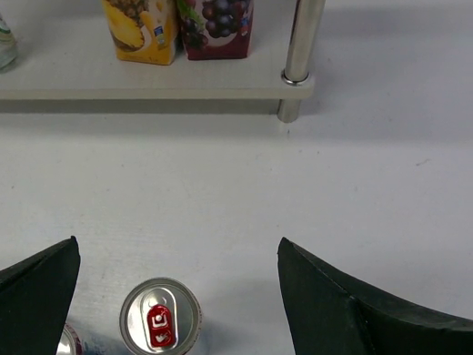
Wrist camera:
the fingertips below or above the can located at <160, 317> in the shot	above
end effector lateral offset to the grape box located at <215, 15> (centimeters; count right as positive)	+3
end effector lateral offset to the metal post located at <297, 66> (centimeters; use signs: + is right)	+11
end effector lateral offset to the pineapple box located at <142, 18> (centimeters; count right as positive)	-4
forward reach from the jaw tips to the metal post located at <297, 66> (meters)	0.26
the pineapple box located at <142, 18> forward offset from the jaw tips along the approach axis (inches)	11
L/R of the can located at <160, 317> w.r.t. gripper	left
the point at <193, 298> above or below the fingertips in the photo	below
